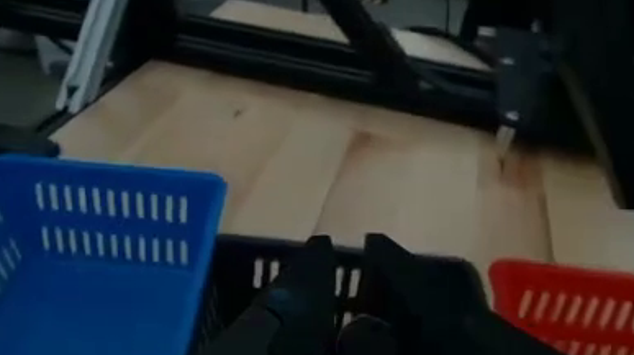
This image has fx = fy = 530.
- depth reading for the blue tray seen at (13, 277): 25 centimetres
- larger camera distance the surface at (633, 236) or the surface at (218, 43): the surface at (218, 43)
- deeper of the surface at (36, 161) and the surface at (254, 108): the surface at (254, 108)
